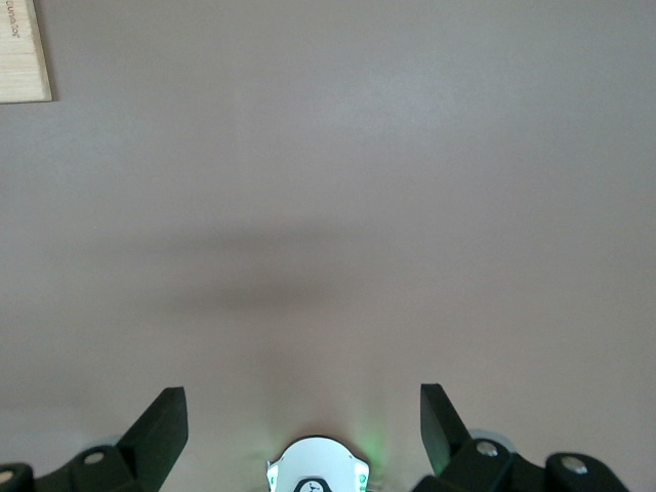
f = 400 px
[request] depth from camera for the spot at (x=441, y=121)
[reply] That's 0.593 m.
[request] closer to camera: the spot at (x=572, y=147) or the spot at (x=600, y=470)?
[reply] The spot at (x=600, y=470), by the look of it.
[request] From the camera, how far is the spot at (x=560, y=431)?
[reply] It's about 0.708 m away.
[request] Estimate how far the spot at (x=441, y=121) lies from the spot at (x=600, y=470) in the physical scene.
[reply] Estimated: 0.565 m.
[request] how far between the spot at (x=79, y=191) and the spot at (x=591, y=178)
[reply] About 0.807 m, straight-line.
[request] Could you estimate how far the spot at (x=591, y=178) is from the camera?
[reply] Estimated at 0.606 m.
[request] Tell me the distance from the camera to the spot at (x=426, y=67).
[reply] That's 0.576 m.
